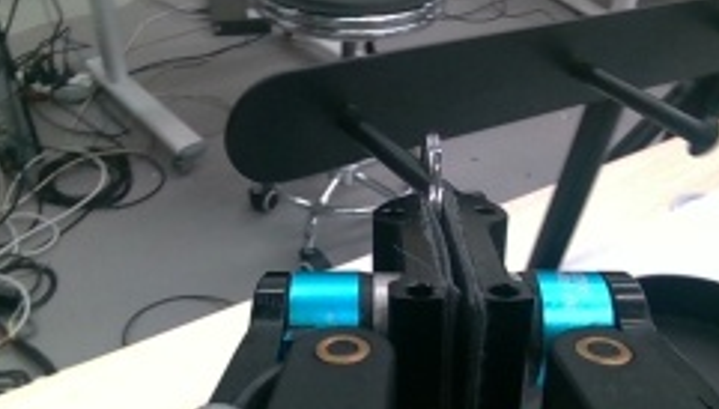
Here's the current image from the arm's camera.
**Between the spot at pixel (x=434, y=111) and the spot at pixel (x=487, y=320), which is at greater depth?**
The spot at pixel (x=434, y=111).

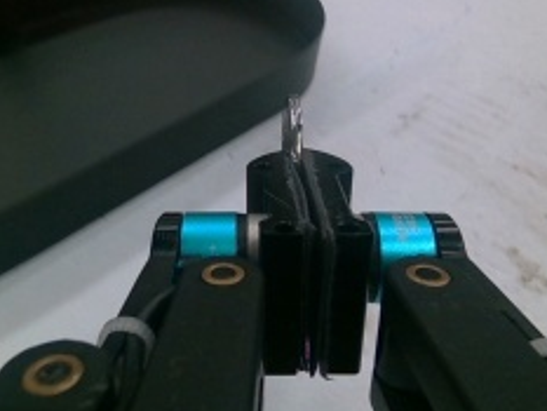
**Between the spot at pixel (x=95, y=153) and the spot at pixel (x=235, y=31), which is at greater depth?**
The spot at pixel (x=235, y=31).

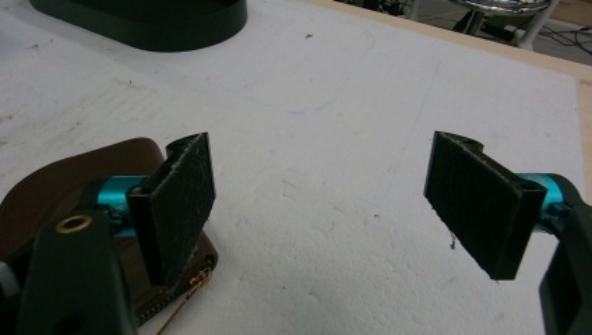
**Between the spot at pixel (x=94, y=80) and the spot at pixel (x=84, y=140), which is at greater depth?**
The spot at pixel (x=94, y=80).

